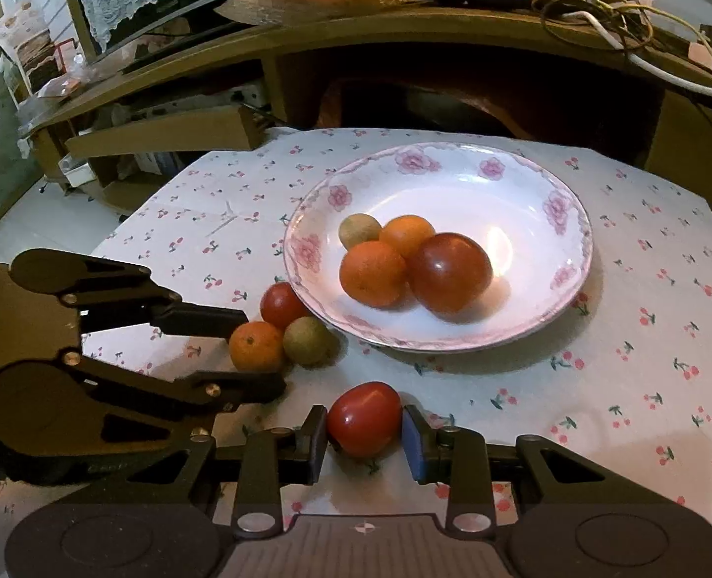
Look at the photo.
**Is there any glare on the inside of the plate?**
Yes, a bright patch of reflected light shows on the inside of the plate.

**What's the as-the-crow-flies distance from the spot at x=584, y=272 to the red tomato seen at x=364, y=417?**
12.3 centimeters.

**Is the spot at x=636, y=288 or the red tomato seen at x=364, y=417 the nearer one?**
The red tomato seen at x=364, y=417.

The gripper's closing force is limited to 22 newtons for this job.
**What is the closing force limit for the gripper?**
22 newtons

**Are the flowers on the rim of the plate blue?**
No, they are pink.

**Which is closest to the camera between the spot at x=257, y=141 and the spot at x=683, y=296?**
The spot at x=683, y=296.

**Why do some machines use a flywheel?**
A flywheel stores rotational energy and helps keep the machine's speed steady.

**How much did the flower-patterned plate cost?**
Can't tell from the photo.

